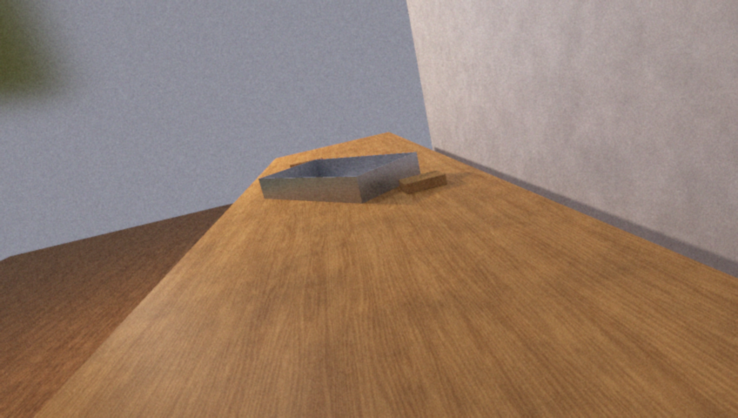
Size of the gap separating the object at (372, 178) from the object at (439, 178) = 0.8 inches
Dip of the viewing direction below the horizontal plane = 15 degrees
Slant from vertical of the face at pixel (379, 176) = 0 degrees
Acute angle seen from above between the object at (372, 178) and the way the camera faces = 42 degrees
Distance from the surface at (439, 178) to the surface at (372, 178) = 4.5 inches
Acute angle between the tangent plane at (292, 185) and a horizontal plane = 90 degrees
